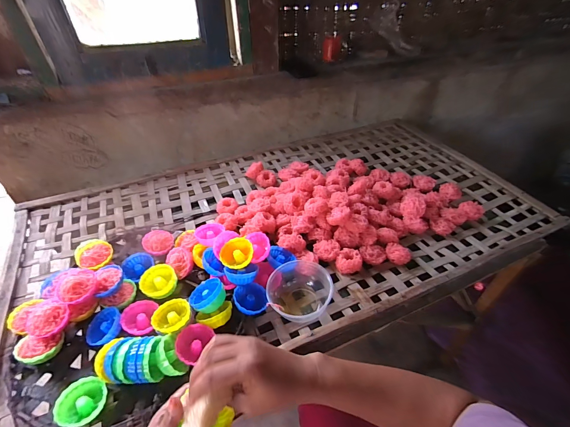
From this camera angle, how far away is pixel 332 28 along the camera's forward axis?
3.407 ft

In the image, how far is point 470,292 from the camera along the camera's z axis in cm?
121.7

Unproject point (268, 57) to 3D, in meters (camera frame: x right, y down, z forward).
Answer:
(-0.051, -0.491, 0.935)

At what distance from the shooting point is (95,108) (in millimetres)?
849

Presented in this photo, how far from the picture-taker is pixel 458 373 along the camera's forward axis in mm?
1087

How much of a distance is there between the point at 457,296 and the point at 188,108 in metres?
1.00

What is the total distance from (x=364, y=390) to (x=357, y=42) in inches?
44.15

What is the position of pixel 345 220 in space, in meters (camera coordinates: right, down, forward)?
(0.125, 0.015, 0.619)

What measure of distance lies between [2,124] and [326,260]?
900 millimetres

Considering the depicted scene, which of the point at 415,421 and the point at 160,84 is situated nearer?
the point at 415,421

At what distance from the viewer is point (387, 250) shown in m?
0.62

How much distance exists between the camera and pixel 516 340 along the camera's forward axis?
109.3cm

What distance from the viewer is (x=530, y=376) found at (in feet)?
3.57

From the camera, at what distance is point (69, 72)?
78.6 centimetres

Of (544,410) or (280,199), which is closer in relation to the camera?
(280,199)

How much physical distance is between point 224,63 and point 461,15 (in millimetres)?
943

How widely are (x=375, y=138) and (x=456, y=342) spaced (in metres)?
0.80

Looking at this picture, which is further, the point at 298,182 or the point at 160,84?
the point at 160,84

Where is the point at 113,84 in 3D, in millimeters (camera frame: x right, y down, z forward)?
(-481, -365, 836)

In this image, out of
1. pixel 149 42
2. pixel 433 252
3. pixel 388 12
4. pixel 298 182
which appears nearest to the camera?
pixel 433 252

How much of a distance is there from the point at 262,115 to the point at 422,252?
666 millimetres

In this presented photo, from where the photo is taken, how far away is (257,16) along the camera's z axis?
2.828 ft

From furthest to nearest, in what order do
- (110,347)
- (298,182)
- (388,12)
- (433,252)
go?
1. (388,12)
2. (298,182)
3. (433,252)
4. (110,347)
